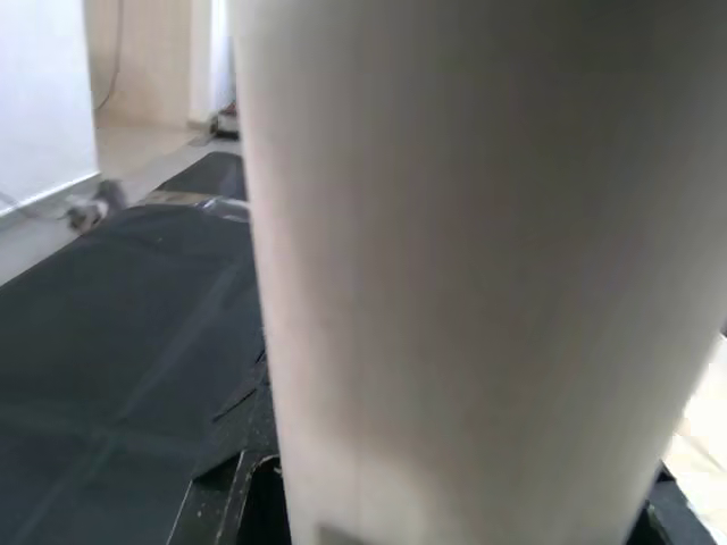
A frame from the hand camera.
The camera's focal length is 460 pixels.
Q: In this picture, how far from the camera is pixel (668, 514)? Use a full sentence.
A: Pixel (668, 514) appears at a camera distance of 0.062 m.
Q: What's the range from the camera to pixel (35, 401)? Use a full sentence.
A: The distance from the camera to pixel (35, 401) is 0.276 m.
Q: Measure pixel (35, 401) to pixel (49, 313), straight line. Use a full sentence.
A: Measured point to point, pixel (35, 401) and pixel (49, 313) are 0.091 m apart.
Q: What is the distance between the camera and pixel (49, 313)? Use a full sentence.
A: The camera is separated from pixel (49, 313) by 0.345 m.
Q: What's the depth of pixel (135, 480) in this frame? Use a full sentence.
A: Pixel (135, 480) lies at roughly 0.246 m from the camera.
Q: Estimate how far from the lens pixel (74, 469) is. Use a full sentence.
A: In camera coordinates, pixel (74, 469) has a depth of 0.245 m.
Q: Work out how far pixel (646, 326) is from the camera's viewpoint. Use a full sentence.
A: Measured from the camera, pixel (646, 326) is 0.049 m away.
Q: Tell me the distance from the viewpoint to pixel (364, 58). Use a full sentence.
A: In this image, the depth of pixel (364, 58) is roughly 0.040 m.
